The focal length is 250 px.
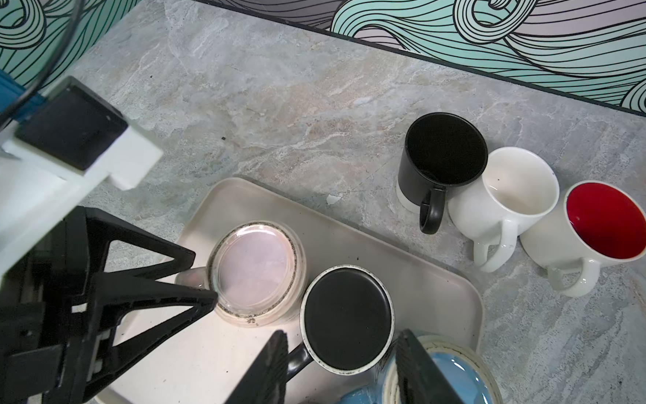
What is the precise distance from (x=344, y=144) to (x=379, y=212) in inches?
4.80

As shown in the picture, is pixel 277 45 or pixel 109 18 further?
pixel 109 18

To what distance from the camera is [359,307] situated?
213 mm

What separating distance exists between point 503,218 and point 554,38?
0.354 metres

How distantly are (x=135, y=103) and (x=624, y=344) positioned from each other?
77.1 cm

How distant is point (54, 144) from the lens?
11.8 cm

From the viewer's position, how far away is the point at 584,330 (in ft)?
0.907

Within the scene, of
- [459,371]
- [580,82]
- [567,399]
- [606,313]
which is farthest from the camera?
[580,82]

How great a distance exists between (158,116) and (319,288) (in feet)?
1.323

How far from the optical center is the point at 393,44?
50.0 cm

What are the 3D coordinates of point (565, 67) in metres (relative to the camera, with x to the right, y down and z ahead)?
(0.429, -0.221, 0.410)

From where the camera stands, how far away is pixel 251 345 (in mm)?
290

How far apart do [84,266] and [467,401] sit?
251 mm

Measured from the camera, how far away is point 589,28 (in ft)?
1.185

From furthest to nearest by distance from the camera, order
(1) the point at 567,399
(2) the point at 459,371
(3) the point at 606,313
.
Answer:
1. (3) the point at 606,313
2. (1) the point at 567,399
3. (2) the point at 459,371

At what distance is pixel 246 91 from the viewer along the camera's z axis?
449mm

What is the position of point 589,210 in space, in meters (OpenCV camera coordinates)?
(0.325, 0.010, 0.281)

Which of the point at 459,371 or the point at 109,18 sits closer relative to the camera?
the point at 459,371

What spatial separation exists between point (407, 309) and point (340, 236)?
0.390 ft

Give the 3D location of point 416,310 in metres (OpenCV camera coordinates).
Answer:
(0.115, 0.123, 0.294)

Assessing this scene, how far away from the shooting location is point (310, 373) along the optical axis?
277 millimetres

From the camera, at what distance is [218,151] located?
396mm

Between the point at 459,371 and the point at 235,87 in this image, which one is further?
the point at 235,87
